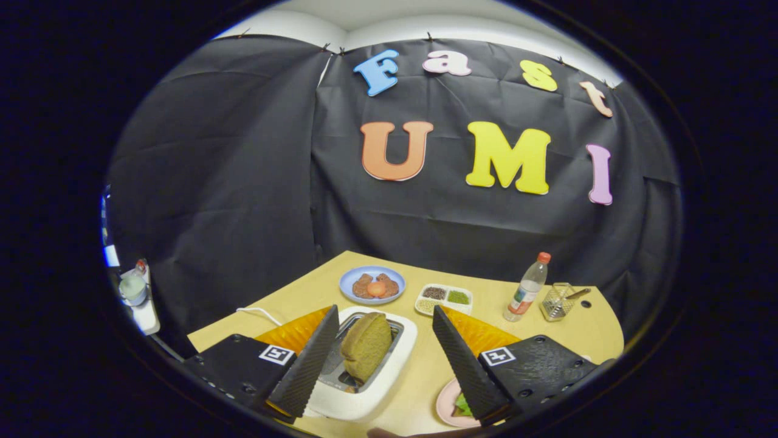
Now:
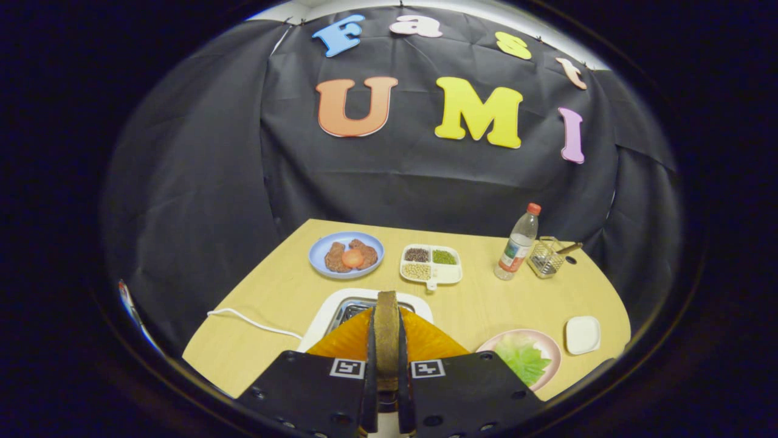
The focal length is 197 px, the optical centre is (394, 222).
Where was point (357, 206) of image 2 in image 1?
[391, 244]
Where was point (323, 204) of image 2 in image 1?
[361, 240]
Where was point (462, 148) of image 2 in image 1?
[491, 195]
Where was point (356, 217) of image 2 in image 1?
[388, 255]
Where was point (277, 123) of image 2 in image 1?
[325, 159]
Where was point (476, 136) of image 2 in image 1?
[505, 184]
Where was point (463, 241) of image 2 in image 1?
[481, 285]
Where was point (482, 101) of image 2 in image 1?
[511, 146]
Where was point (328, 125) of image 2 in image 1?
[370, 167]
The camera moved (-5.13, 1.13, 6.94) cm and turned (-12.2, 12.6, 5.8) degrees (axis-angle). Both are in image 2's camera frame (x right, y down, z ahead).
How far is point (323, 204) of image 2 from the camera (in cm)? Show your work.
In image 1: (361, 240)
Lens distortion: small
With the camera's turn undone = (361, 240) rotated by (12.2, -12.6, -5.8) degrees = (314, 203)
Shift in x = 314 − 323 = -9 px, too small to triangulate
Depth ≈ 76.6 cm
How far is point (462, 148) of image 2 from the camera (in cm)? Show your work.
In image 1: (491, 195)
Lens distortion: too large to triangulate
Depth ≈ 64.5 cm
